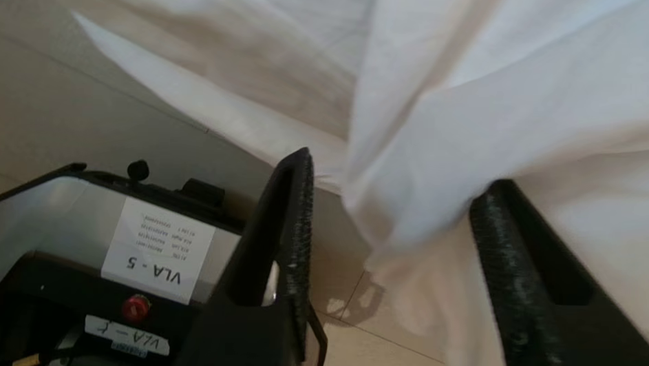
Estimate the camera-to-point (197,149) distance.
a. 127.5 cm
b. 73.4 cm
b.
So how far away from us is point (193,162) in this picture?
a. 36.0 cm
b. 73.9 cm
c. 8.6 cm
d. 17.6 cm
b.
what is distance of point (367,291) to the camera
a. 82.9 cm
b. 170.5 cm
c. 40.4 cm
a.
